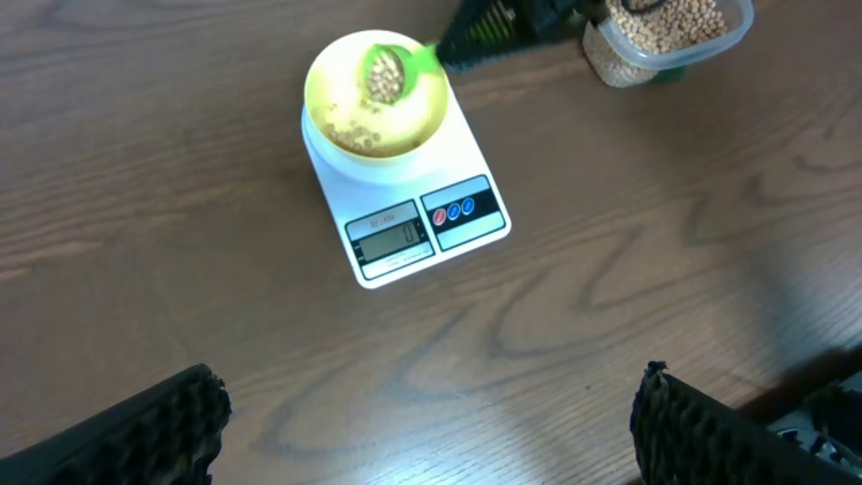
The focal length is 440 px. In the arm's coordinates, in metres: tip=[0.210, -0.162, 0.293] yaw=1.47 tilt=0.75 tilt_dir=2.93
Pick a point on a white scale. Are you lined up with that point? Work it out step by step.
White scale: at (411, 221)
Where the gripper would land if it went straight down: (395, 379)
Error right in the picture ≈ 0.009 m
Error up in the picture ≈ 0.138 m
Picture right, in the arm's axes = (cos(yaw), sin(yaw)) = (cos(1.47), sin(1.47)) = (0.101, 0.995)
Picture up, in the arm's axes = (-sin(yaw), cos(yaw)) = (-0.995, 0.101)
Move = error right × picture right + error up × picture up = 0.009 × (0.101, 0.995) + 0.138 × (-0.995, 0.101) = (-0.136, 0.023) m
Target = tip + move = (0.210, -0.162) + (-0.136, 0.023) = (0.074, -0.139) m
Distance to move = √((-0.136)² + 0.023²) = 0.138 m
Lined up (within 0.02 m)? 0.138 ≥ 0.02, so no
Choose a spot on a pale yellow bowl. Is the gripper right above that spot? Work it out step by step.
Pale yellow bowl: at (375, 130)
Where the gripper would land if it went straight down: (395, 379)
Error right in the picture ≈ -0.027 m
Error up in the picture ≈ 0.209 m
Picture right, in the arm's axes = (cos(yaw), sin(yaw)) = (cos(1.47), sin(1.47)) = (0.101, 0.995)
Picture up, in the arm's axes = (-sin(yaw), cos(yaw)) = (-0.995, 0.101)
Move = error right × picture right + error up × picture up = -0.027 × (0.101, 0.995) + 0.209 × (-0.995, 0.101) = (-0.211, -0.006) m
Target = tip + move = (0.210, -0.162) + (-0.211, -0.006) = (-0.001, -0.168) m
Distance to move = √((-0.211)² + (-0.006)²) = 0.211 m
Lined up (within 0.02 m)? 0.211 ≥ 0.02, so no
